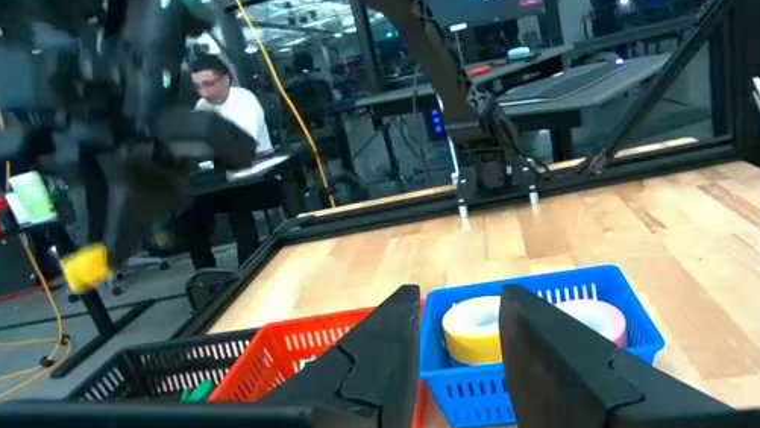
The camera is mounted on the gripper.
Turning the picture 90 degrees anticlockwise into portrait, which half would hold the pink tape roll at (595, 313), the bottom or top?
top
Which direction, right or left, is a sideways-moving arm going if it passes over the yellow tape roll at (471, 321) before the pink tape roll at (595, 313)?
right
